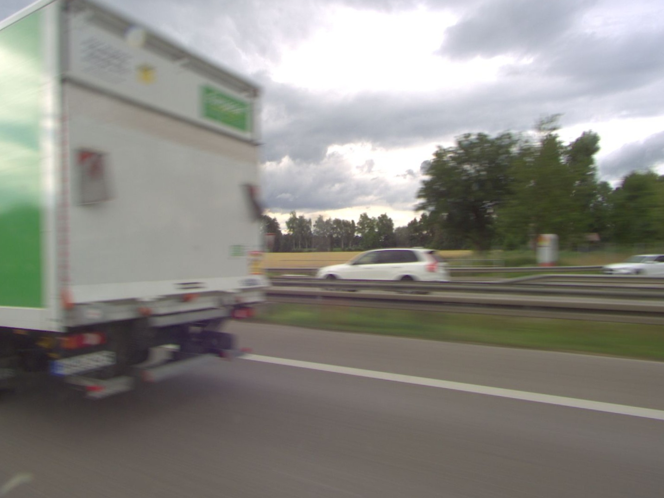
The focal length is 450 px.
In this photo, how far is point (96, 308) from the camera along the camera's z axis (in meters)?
3.05

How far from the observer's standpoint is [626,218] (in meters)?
39.3

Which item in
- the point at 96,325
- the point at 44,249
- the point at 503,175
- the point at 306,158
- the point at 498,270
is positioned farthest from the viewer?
the point at 503,175

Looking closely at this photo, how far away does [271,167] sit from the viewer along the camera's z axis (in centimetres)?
409

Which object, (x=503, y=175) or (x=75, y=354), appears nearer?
(x=75, y=354)

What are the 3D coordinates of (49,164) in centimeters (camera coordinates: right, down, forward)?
(-215, -62, 335)

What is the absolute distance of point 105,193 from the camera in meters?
3.04

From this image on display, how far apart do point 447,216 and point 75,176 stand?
49472 millimetres

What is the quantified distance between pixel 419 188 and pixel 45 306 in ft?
182

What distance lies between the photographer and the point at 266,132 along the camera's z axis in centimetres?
402

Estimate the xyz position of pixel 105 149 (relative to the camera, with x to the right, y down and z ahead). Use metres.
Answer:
(-1.55, -0.65, 3.03)

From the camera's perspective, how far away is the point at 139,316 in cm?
285

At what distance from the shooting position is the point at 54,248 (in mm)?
3308

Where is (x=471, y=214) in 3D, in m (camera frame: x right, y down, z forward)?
(17.57, -4.20, 59.04)

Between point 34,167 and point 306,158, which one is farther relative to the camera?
point 306,158

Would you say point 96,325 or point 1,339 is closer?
point 96,325

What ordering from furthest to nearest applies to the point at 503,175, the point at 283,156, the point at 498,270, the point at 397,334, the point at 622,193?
1. the point at 503,175
2. the point at 622,193
3. the point at 498,270
4. the point at 397,334
5. the point at 283,156

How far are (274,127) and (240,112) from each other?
52cm

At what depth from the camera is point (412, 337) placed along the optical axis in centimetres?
864

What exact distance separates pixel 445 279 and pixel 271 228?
1218 cm

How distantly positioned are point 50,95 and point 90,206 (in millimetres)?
987

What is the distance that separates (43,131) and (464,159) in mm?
53970

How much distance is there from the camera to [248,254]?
3.74 meters
